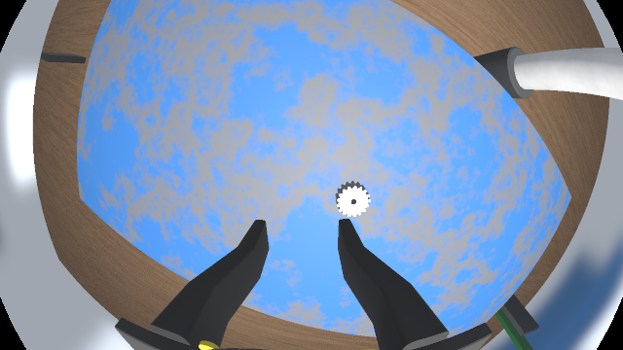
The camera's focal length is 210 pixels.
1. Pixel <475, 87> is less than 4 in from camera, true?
no
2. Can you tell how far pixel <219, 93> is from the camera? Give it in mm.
235 mm
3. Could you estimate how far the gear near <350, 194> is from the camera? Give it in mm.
249 mm
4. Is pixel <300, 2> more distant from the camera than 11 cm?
yes
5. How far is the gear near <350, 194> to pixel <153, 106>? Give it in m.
0.313 m
